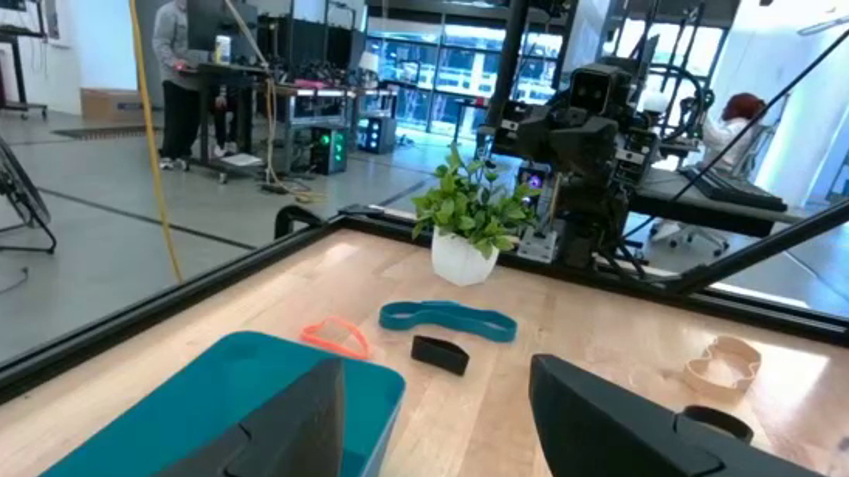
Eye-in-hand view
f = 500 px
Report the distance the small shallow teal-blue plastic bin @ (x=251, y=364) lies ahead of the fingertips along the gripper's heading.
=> 20.4 centimeters
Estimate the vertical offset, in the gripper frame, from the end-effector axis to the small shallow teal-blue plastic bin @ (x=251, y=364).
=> 11.2 centimeters down
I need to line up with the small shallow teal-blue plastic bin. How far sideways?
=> 10.4 centimeters left
